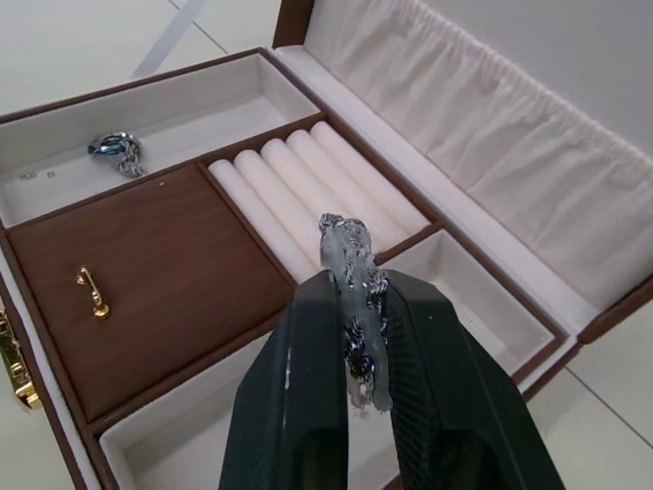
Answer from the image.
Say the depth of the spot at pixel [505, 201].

20.7 centimeters

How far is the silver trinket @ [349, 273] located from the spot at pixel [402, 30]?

16.9 centimeters

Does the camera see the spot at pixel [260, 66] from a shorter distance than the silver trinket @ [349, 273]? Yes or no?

no

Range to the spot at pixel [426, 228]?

19.4 centimeters

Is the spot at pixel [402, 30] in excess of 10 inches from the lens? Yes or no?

no

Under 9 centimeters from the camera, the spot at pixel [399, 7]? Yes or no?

no

